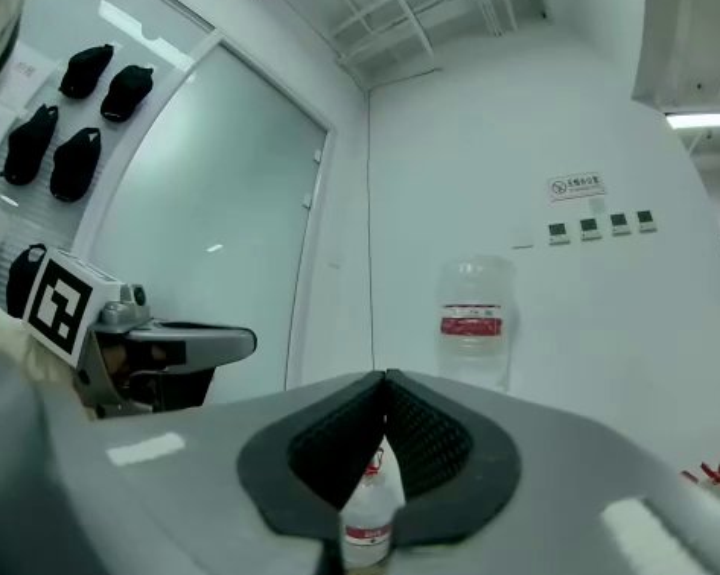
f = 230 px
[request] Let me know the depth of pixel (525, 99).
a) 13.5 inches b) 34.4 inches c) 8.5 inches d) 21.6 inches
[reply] b)
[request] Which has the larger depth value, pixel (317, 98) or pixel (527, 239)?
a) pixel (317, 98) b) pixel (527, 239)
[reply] a)
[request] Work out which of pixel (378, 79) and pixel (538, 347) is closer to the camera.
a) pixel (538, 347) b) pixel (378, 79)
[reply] a)
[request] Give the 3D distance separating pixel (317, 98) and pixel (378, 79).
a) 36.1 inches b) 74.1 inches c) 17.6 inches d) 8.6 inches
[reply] a)
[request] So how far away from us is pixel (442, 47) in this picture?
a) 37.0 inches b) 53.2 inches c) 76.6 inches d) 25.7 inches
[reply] b)
